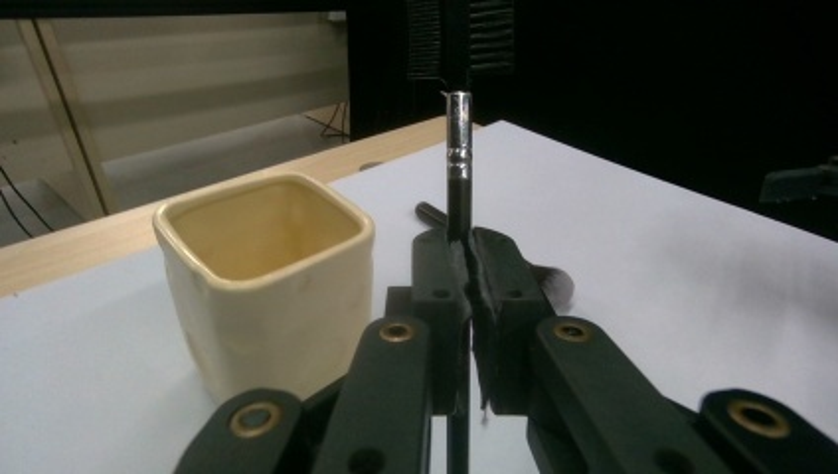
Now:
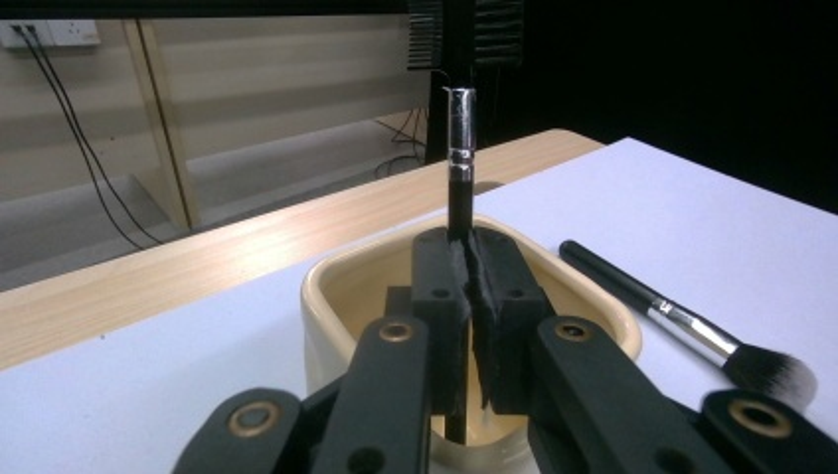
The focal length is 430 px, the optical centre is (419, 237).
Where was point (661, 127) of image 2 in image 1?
[551, 112]
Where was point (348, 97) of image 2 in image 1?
[271, 94]
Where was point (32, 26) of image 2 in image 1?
out of view
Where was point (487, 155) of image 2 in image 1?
[381, 139]
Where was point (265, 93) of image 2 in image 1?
[183, 92]
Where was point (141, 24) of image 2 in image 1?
[38, 23]
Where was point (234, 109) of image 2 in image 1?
[150, 109]
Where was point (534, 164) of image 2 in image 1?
[418, 146]
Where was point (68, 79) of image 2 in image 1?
out of view
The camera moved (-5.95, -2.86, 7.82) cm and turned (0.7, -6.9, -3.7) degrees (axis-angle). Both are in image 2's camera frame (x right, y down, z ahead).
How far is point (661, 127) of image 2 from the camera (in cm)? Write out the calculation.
Same point in image 1: (551, 112)
Lens distortion: small
Without the rotation = (551, 112) rotated by (-0.7, 6.9, 3.7) degrees = (618, 123)
Parallax in x = 618 - 661 = -43 px
Pixels from centre = 618 - 419 = 199 px
Depth = (focal length · move right - pixels from centre · move ahead) / parallax = (430 · (-5.95) - 199 · 7.82) / (-43) = (-2558.5 - 1556.18) / (-43) = -4114.68 / (-43) = 95.7 cm
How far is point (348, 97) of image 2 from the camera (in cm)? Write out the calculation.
Same point in image 1: (271, 94)
Lens distortion: small
Without the rotation = (271, 94) rotated by (-0.7, 6.9, 3.7) degrees = (336, 97)
Parallax in x = 336 - 348 = -12 px
Pixels from centre = 336 - 419 = -83 px
Depth = (focal length · move right - pixels from centre · move ahead) / parallax = (430 · (-5.95) - (-83) · 7.82) / (-12) = (-2558.5 - (-649.06)) / (-12) = -1909.44 / (-12) = 159.1 cm
